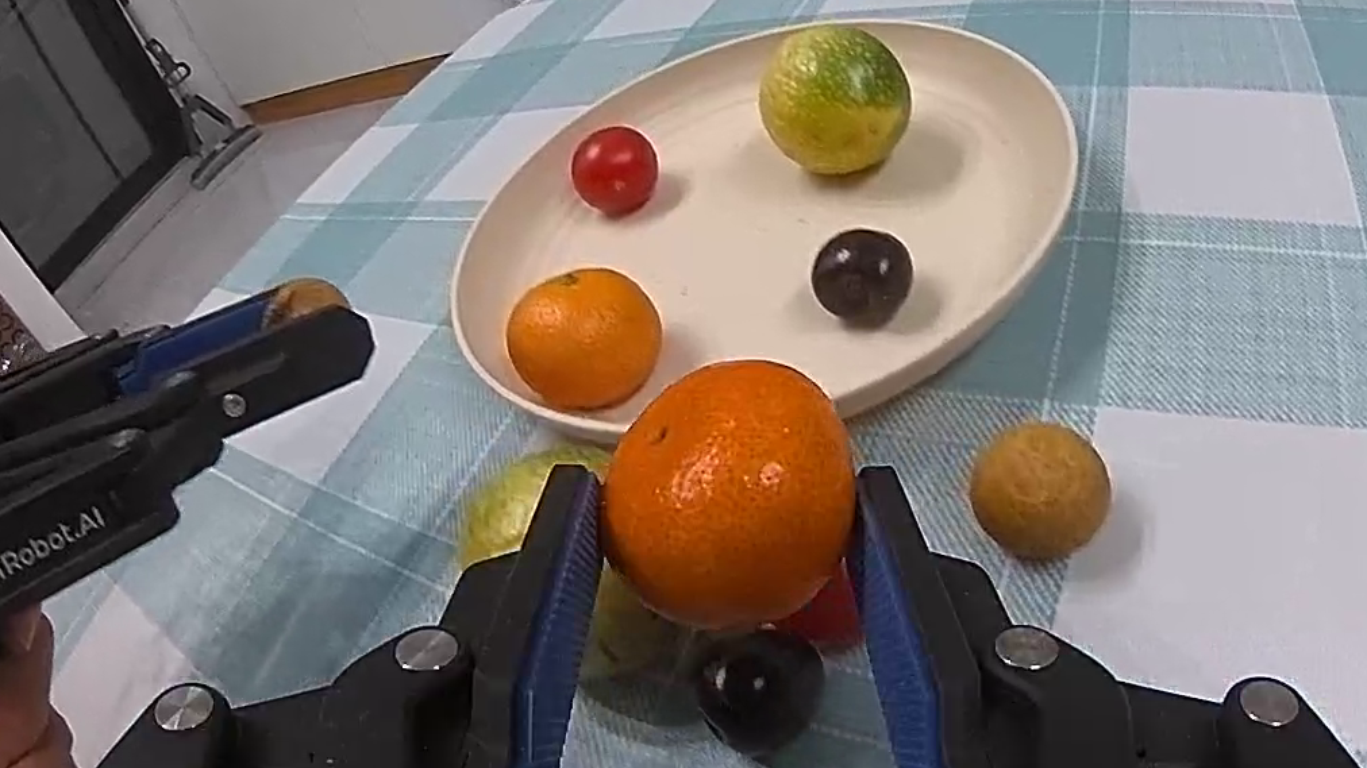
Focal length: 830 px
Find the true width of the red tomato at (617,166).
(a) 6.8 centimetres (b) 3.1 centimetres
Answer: b
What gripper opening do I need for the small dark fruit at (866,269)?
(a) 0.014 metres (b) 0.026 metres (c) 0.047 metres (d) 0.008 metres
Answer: b
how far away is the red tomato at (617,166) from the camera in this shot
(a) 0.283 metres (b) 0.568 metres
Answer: a
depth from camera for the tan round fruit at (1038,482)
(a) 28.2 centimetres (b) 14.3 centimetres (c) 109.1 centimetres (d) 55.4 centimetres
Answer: b
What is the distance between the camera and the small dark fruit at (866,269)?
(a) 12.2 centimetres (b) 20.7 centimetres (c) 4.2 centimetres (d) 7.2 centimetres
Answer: b
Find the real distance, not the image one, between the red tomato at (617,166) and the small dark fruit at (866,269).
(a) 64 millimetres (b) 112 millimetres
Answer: b
